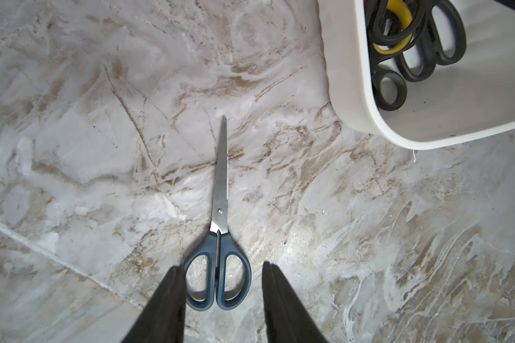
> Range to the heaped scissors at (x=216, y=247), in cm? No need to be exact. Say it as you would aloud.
twenty-one centimetres
